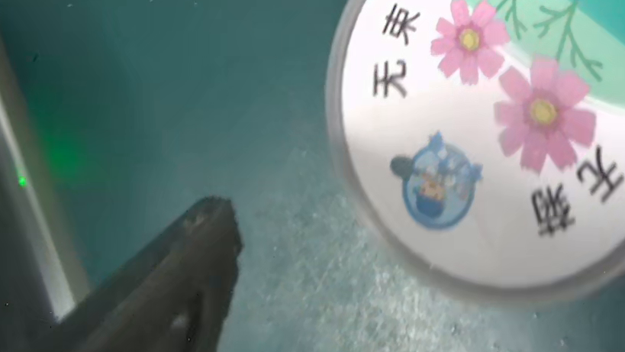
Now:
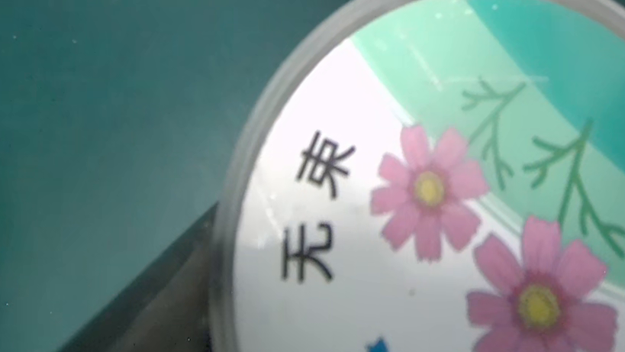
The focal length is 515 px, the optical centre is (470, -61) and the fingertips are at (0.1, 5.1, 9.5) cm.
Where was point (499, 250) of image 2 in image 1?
[516, 77]
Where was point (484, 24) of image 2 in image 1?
out of view
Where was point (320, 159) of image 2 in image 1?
[397, 20]
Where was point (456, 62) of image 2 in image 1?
out of view
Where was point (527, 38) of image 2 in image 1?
out of view
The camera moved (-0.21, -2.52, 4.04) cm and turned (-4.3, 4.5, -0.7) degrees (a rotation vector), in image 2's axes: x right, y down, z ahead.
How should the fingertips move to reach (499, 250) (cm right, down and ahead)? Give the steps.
Match in image 1: (516, 77)
Lens distortion: small
With the camera's turn undone = (516, 77) rotated by (4.3, -4.5, 0.7) degrees = (474, 36)
Shift in y = 36 - 250 = -214 px
Pixels from centre = 36 - (-61) = 97 px
Depth = (focal length * move down - pixels from centre * move ahead) / shift = (515 * (-2.52) - 97 * 4.04) / (-214) = (-1297.8 - 391.88) / (-214) = -1689.68 / (-214) = 7.9 cm
Right of the camera ≈ 0.4 cm
Down from the camera ≈ 4.5 cm
From the fingertips = (right, down, depth) - fingertips = (0.4, 4.5, 7.9) - (0.1, 5.1, 9.5) = (0.3, -0.6, -1.6) cm
Between the fingers? maybe
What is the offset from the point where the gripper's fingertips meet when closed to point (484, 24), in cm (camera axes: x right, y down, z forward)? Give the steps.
Match in image 1: out of view, so can't triangulate
Depth ≈ 8.0 cm
Right of the camera = (x - centre x) * depth / focal length = (484 - 470) * 8.0 / 515 = 0.2 cm
Down from the camera = (y - centre y) * depth / focal length = (24 - (-61)) * 8.0 / 515 = 1.3 cm
From the fingertips = (right, down, depth) - fingertips = (0.2, 1.3, 8.0) - (0.1, 5.1, 9.5) = (0.1, -3.8, -1.5) cm
Between the fingers? no
